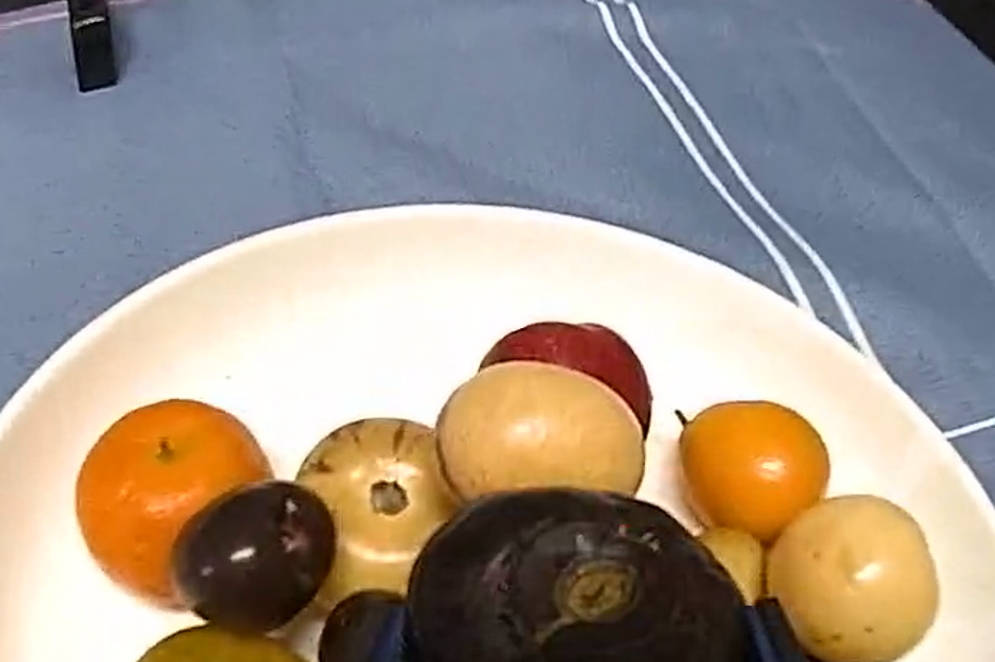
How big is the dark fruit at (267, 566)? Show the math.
True span ~ 2.5 cm
Edges: (206, 505), (306, 605)
Span in pixels = sqrt((306 - 206)**2 + (605 - 505)**2) = 141 px
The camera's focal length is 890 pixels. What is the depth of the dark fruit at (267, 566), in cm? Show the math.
Distance = focal length * true span / span in pixels = 890 * 2.5 / 141 = 15.8 cm
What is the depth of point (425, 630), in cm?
11.0
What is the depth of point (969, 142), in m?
0.360
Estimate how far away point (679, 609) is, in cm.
11.0
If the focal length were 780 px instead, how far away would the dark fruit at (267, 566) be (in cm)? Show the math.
Distance = focal length * true span / span in pixels = 780 * 2.5 / 141 = 13.8 cm
